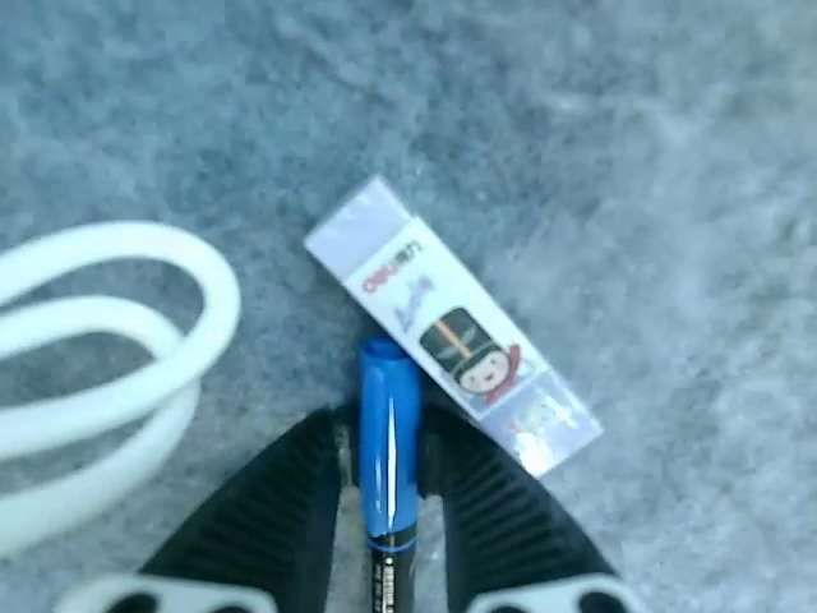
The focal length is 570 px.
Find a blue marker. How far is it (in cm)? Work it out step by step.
Location: (389, 376)
Endpoints: (359, 474), (416, 475)
Span in pixels = √((416 - 359)² + (475 - 474)²) = 57 px
Actual span ≈ 1.1 cm
Distance from the camera = focal length · actual span / span in pixels = 570 · 1.1 / 57 = 11.0 cm
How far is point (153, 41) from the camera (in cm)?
9.9
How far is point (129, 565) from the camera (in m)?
0.14
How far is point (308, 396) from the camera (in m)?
0.12
